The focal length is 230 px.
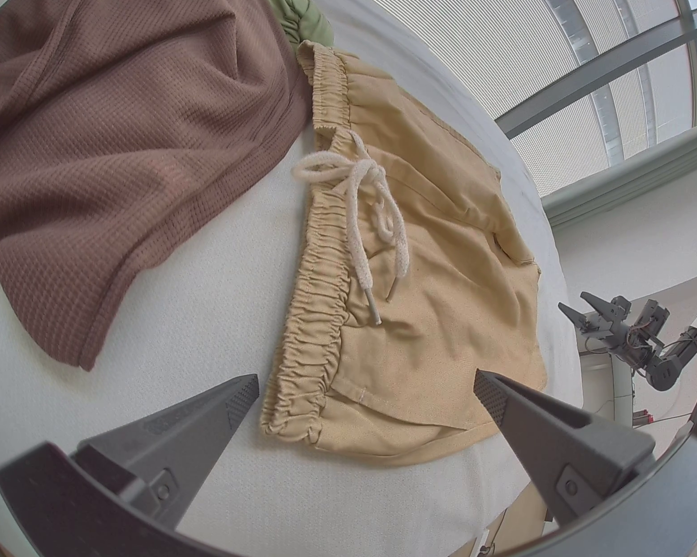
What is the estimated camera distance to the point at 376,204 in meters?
0.15

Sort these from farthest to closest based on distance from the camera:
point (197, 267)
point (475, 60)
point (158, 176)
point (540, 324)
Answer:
point (475, 60)
point (540, 324)
point (197, 267)
point (158, 176)

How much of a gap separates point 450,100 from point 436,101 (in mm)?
134

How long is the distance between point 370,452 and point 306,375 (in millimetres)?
71

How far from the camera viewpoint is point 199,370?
91 millimetres

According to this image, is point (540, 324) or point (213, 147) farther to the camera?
point (540, 324)

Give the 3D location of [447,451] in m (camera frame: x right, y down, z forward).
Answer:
(0.082, 0.150, 0.163)

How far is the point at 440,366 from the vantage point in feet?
0.60

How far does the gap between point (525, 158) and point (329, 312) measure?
1.77 metres

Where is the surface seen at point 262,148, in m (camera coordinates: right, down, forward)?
(-0.055, -0.080, 0.128)

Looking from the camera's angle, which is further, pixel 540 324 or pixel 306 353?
pixel 540 324

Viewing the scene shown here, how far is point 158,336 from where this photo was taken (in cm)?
8.4

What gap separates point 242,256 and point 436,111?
0.44 metres

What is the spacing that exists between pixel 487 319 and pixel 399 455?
0.579 feet

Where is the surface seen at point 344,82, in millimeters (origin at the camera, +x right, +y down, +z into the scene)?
(-6, -158, 149)

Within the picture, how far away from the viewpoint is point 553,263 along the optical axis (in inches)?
27.58

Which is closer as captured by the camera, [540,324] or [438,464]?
[438,464]

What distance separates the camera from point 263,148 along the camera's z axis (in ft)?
0.42

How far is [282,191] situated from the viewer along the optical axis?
14.0cm

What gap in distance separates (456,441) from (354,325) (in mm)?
155

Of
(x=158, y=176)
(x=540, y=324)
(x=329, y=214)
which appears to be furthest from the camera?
(x=540, y=324)

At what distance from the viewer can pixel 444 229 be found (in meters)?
0.20

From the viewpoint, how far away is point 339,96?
0.15m
